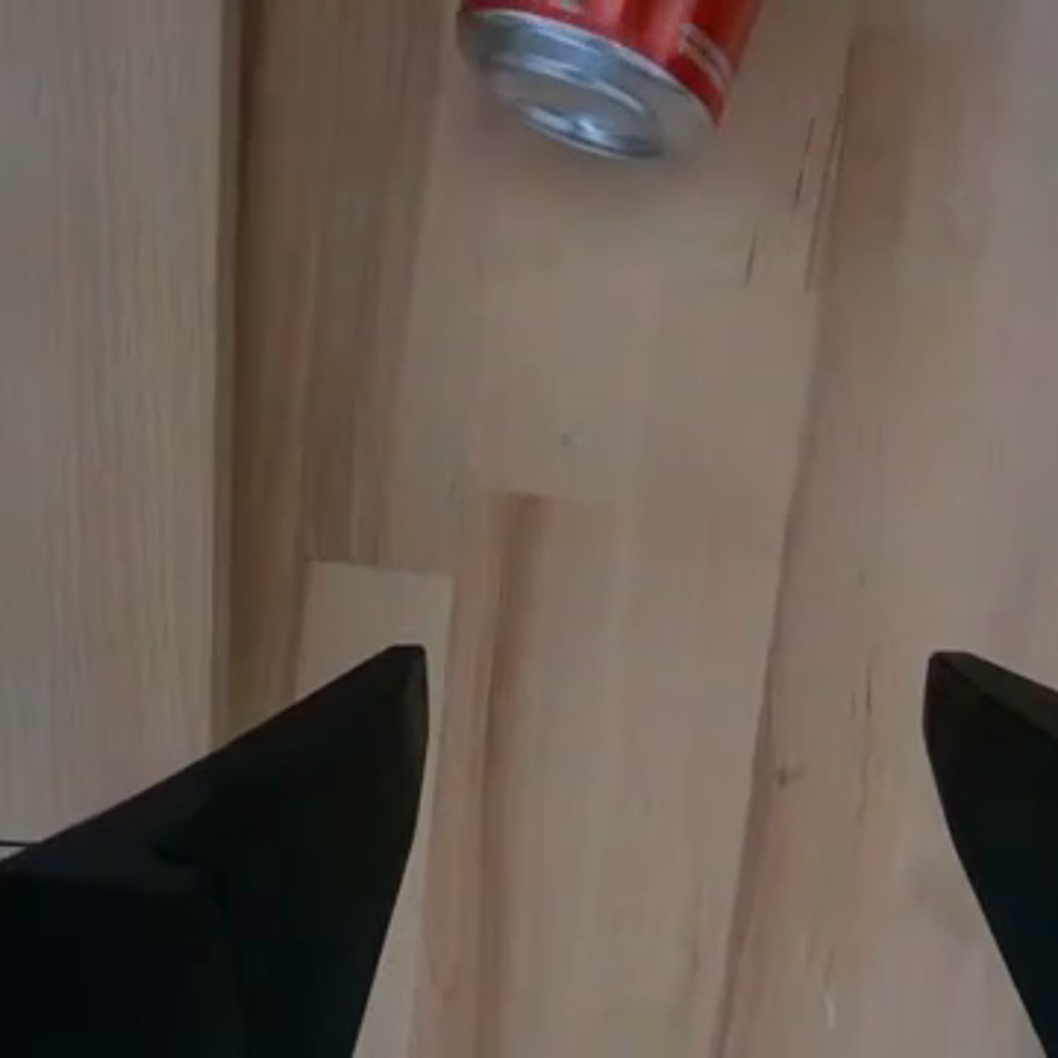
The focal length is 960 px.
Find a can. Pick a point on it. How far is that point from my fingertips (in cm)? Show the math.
Where the fingertips would meet: pixel (703, 705), depth ≈ 11.0 cm
Can: pixel (612, 69), depth ≈ 20.5 cm
Ahead = object depth − fingertip depth = 20.5 − 11.0 = 9.5 cm
Right of the fingertips ≈ -1.1 cm
Down from the fingertips ≈ -12.1 cm
Distance = √(ahead² + right² + down²) = √(9.5² + (-1.1)² + (-12.1)²) = 15.4 cm
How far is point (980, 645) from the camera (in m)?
0.280
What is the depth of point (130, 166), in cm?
21.2
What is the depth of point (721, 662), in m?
0.278
